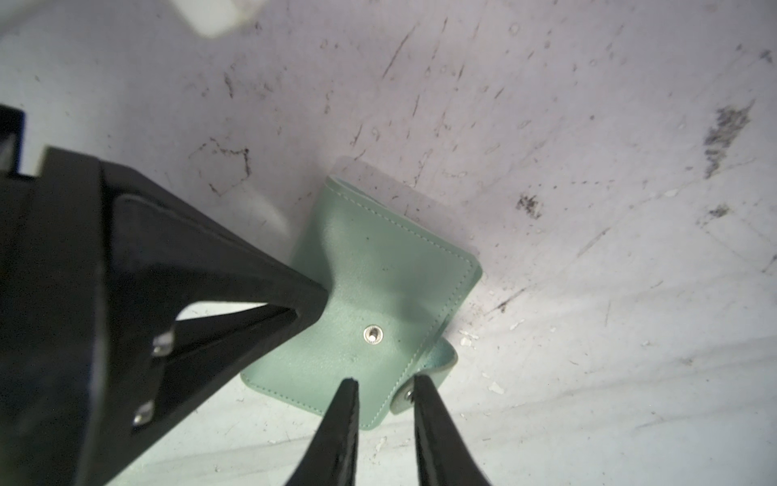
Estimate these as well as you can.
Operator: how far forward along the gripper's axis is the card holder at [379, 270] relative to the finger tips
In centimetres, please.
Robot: 4
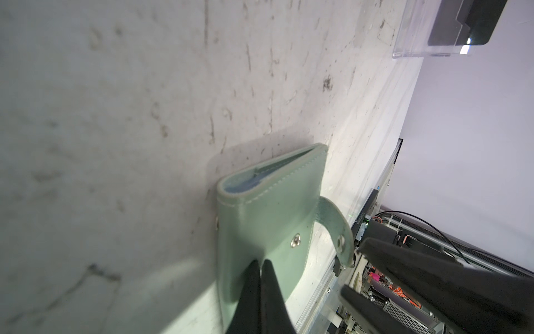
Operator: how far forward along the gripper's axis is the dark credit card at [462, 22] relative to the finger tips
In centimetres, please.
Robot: 17
